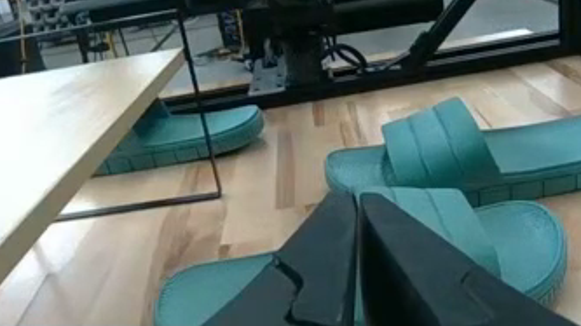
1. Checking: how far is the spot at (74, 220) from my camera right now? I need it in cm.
about 66.0 cm
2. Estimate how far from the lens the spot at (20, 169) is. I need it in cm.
about 32.2 cm
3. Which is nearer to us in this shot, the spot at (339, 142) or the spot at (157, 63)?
the spot at (157, 63)
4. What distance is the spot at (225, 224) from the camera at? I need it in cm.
about 58.5 cm
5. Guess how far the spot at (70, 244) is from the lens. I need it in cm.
about 60.9 cm
